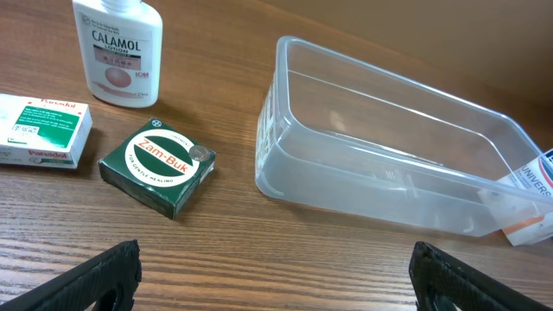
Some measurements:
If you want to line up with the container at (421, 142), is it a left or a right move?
Right.

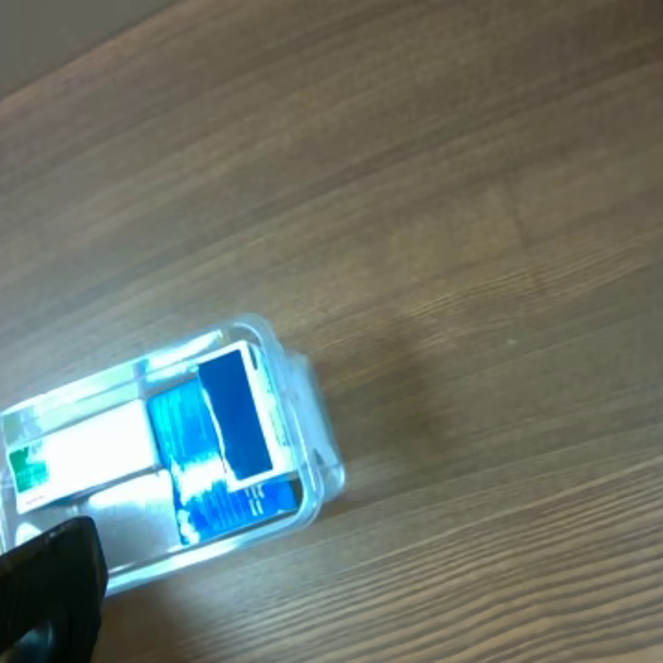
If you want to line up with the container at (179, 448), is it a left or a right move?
Left.

